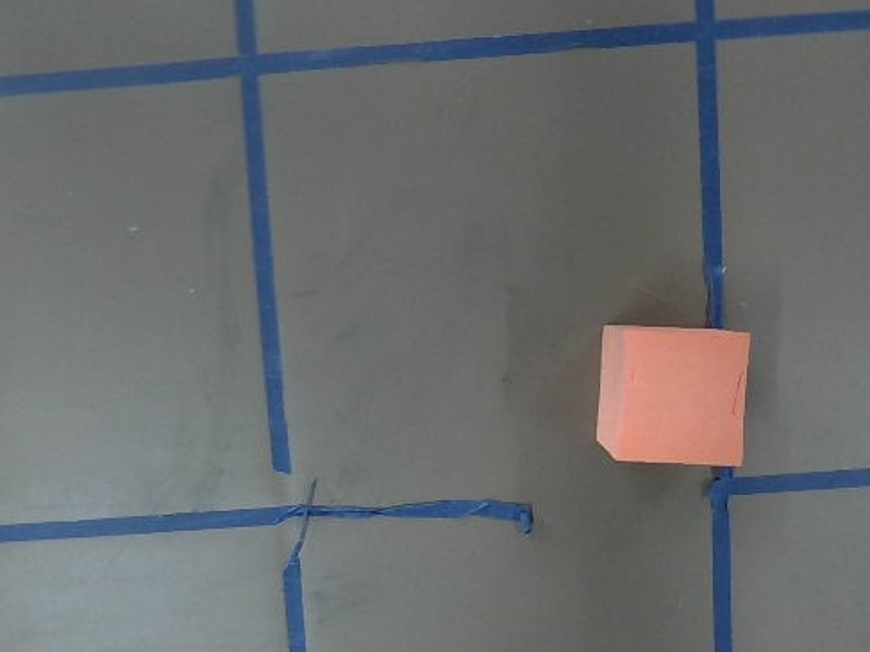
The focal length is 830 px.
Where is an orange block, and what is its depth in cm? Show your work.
Position in the image: (670, 408)
Edges: (601, 390), (744, 399)
Apparent span = sqrt((744 - 601)**2 + (399 - 390)**2) = 143 px
Real span ~ 6.9 cm
Depth = focal length * real span / apparent span = 830 * 6.9 / 143 = 40.0 cm
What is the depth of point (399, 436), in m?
0.45
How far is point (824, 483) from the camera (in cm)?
44.8
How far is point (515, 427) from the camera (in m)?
0.45
